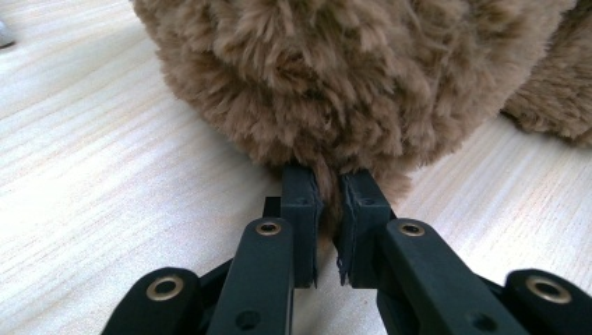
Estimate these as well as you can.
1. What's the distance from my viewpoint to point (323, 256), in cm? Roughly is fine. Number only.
9
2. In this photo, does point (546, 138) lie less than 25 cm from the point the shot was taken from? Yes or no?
Yes
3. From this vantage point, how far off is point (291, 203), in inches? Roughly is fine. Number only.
3
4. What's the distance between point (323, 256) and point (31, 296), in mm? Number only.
85
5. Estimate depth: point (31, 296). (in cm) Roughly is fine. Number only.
9
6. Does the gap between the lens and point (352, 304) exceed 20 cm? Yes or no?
No
